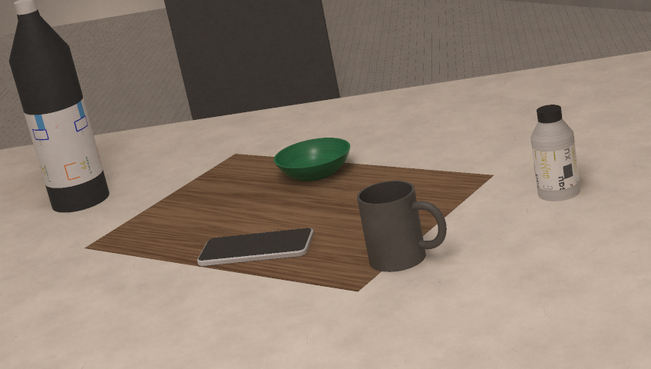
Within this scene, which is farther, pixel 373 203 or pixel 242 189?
pixel 242 189

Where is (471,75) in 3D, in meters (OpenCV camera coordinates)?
(0.521, -0.387, 4.341)

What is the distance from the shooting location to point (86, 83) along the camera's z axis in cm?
522.2

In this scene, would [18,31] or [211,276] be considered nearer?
[211,276]

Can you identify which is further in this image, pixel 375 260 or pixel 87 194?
pixel 87 194

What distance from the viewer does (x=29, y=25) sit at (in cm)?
171.9

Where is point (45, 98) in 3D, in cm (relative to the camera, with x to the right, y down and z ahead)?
(-39.8, -12.2, 173.4)

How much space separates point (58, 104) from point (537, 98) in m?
0.721

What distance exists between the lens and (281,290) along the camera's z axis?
143.2 centimetres

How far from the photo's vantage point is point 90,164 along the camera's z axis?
179.0 cm

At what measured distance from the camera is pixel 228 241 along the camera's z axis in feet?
5.153

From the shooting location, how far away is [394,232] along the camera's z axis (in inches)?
55.22

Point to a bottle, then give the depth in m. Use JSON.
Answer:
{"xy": [56, 113], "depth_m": 1.743}

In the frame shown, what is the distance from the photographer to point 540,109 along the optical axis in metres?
1.505

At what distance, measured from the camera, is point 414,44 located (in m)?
4.832

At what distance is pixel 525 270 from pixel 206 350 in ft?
1.200

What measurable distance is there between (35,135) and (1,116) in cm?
335.9

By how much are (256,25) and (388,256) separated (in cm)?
273.4
